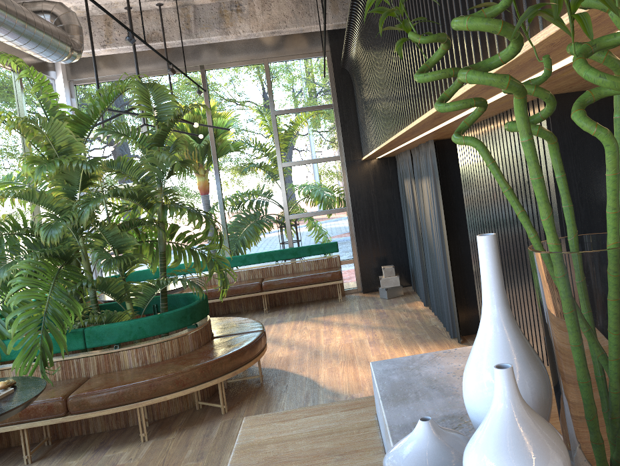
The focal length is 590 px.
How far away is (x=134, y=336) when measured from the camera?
16.7ft

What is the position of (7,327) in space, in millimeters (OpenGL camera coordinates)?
(-2250, -695, -4802)

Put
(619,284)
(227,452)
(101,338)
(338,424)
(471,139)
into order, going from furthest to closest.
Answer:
(101,338)
(227,452)
(338,424)
(471,139)
(619,284)

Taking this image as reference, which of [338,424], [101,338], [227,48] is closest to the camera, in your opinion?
[338,424]

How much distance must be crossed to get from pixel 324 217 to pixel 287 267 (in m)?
0.95

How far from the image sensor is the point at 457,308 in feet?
19.2

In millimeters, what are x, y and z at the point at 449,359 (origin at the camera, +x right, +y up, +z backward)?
(386, -348, -1630)

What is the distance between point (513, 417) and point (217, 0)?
823 centimetres

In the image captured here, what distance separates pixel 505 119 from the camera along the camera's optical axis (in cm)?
351

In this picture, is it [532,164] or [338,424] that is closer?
[532,164]

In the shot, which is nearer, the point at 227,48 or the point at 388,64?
the point at 388,64

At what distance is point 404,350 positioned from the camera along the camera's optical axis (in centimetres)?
591

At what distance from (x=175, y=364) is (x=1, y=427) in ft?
4.02

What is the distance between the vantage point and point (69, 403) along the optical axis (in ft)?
15.1

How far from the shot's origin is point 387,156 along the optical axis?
343 inches

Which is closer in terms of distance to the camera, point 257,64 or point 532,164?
point 532,164

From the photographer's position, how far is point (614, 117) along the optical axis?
3.15ft

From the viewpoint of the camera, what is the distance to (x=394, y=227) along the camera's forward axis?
906 cm

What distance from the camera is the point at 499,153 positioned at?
376 centimetres

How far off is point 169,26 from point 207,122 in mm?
1551

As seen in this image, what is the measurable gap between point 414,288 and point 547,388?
7757 mm

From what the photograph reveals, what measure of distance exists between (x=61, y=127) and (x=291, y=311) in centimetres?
428

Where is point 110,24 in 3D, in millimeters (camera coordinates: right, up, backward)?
(-2731, 2865, -8283)
